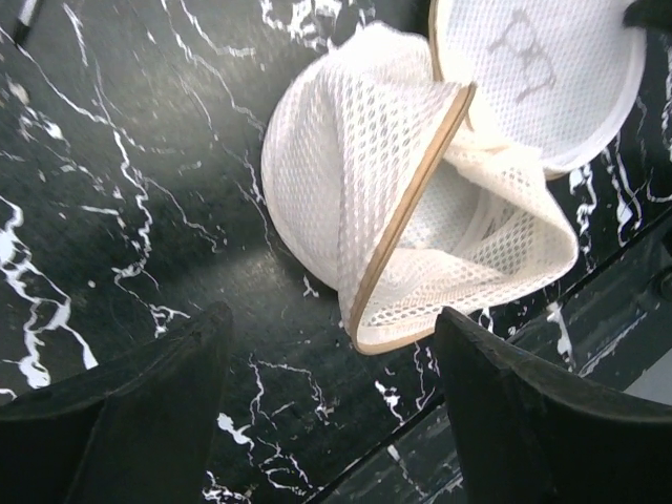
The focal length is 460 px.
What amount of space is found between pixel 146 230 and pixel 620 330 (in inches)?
15.31

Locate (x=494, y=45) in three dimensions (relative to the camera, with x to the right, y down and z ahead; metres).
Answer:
(0.102, -0.132, 0.290)

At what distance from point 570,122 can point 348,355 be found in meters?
0.223

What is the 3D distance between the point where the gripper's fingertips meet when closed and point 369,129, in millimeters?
72

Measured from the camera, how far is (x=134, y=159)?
0.803ft

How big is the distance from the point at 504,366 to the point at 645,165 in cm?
36.3

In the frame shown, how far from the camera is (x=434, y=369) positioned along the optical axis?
33.4cm

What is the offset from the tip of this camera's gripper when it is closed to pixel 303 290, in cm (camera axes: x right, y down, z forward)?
(-1.9, 0.5, 14.0)

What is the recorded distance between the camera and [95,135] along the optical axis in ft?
0.776

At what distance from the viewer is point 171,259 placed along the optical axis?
0.260m

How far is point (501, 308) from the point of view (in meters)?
0.344

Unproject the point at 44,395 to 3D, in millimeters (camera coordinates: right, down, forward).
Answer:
(-49, 24, 76)

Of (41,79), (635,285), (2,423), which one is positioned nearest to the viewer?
(2,423)

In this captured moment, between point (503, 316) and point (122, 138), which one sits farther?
point (503, 316)

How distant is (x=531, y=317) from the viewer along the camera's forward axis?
14.02 inches

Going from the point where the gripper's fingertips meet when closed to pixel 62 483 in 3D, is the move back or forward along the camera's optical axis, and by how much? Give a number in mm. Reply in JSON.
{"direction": "back", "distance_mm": 90}

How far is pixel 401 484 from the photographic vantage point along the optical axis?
1.138 feet

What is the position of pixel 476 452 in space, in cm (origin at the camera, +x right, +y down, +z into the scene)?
(3.2, 4.6, 10.3)

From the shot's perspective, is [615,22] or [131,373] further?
[615,22]

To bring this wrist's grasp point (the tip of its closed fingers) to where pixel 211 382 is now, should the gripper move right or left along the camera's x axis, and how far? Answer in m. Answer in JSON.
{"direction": "left", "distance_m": 0.032}

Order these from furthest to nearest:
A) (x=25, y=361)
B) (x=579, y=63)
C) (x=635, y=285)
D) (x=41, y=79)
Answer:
(x=635, y=285), (x=579, y=63), (x=25, y=361), (x=41, y=79)

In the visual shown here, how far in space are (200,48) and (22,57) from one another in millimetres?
84

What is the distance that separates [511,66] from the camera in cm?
29.7

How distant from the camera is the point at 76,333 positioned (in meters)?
0.251

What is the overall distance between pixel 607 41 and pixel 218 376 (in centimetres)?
33.7

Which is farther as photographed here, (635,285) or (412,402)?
(635,285)

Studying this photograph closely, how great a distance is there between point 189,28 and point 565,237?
228 mm
